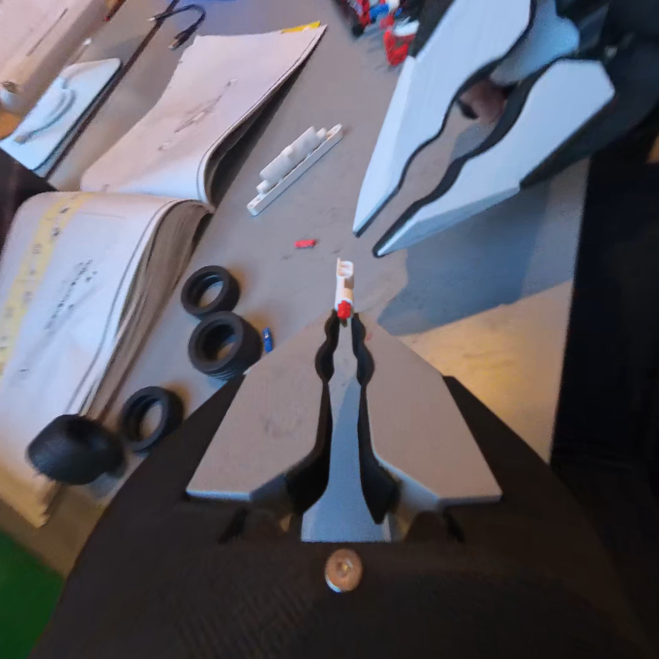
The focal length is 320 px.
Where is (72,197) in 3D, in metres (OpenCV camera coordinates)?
(-0.236, -0.119, 0.320)

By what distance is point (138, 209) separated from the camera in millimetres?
272

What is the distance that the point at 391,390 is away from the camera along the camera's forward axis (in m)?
0.088

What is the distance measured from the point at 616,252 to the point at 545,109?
196mm

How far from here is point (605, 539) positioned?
0.188 meters

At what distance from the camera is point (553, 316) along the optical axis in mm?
165

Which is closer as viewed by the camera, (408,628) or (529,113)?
(408,628)

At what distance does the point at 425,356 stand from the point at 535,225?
0.343 feet

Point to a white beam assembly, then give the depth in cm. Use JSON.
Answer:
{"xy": [295, 169], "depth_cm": 27.6}

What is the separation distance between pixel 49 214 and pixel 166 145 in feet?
0.422

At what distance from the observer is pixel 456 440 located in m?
0.073

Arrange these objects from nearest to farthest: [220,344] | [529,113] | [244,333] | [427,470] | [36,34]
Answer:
[427,470] < [529,113] < [244,333] < [220,344] < [36,34]

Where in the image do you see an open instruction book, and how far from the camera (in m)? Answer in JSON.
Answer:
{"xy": [129, 210], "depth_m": 0.276}

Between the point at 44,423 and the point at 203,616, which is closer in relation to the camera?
the point at 203,616

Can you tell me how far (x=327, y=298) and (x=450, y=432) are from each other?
15.6 cm

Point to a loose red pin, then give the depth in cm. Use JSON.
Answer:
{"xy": [305, 244], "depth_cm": 24.4}

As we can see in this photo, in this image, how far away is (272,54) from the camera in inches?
14.96

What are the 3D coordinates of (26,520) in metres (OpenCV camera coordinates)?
(-0.210, 0.135, 0.231)

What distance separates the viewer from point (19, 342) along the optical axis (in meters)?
0.279

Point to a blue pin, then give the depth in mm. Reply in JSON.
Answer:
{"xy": [268, 339], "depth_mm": 217}

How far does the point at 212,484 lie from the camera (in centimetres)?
6.6
